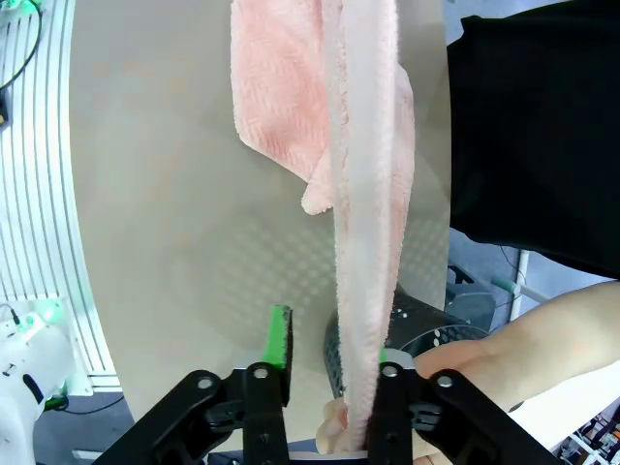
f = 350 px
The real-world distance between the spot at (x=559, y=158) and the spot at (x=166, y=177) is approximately 53.0cm.
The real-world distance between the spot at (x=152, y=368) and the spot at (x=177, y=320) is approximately 10.7cm.
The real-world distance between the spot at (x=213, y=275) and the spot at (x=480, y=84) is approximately 50.9cm.
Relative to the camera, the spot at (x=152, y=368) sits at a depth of 51.5cm.
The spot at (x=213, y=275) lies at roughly 50.6cm from the camera.
